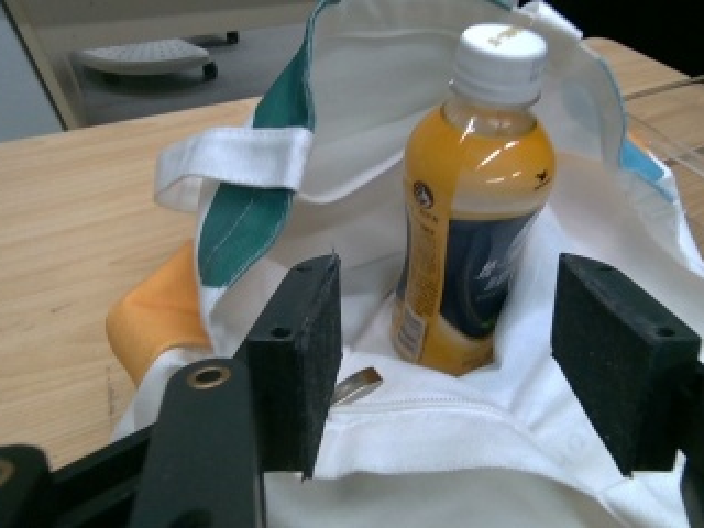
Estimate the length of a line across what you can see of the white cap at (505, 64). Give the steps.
True size: about 2.9 cm
Edge pixels: (455, 58), (542, 70)
Size in the image = sqrt((542 - 455)^2 + (70 - 58)^2) = 88 px
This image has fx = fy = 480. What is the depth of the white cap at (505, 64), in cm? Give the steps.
Depth = focal length * true size / size in the image = 480 * 2.9 / 88 = 15.8 cm
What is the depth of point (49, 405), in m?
0.232
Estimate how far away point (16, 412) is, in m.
0.229
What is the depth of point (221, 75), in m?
1.778
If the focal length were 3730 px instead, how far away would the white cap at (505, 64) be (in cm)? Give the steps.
Depth = focal length * true size / size in the image = 3730 * 2.9 / 88 = 122.9 cm
